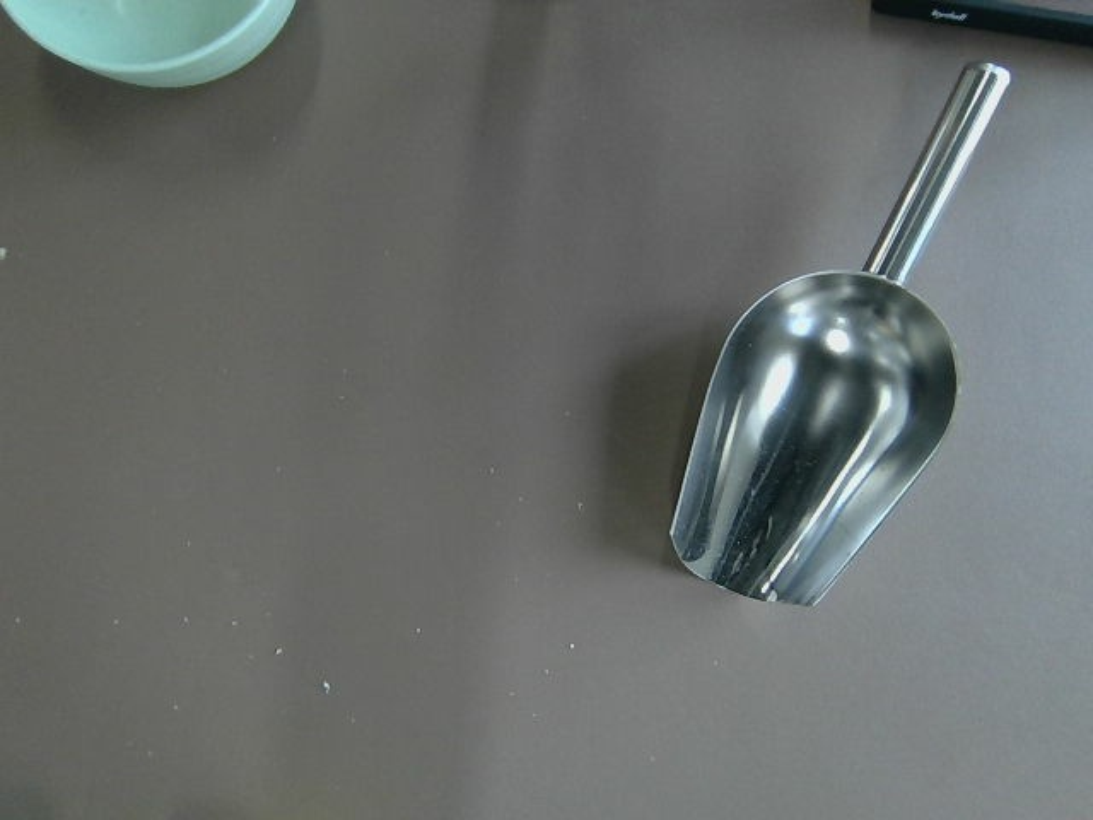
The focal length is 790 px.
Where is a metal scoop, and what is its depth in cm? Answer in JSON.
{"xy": [832, 388], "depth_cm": 34.2}
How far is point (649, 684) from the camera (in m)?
0.357
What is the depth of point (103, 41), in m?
0.350
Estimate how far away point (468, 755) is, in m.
0.357
